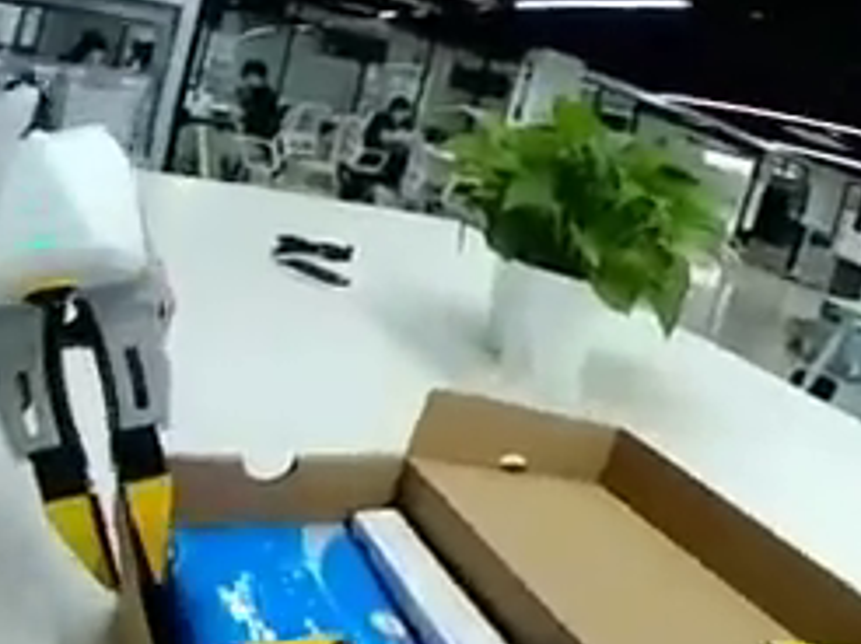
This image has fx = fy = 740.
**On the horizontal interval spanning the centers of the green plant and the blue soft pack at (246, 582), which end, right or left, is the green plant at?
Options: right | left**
right

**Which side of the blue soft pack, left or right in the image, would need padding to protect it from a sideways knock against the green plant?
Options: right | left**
right

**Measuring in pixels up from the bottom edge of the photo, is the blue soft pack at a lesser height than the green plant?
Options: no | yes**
yes

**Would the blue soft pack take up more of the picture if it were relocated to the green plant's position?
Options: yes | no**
no

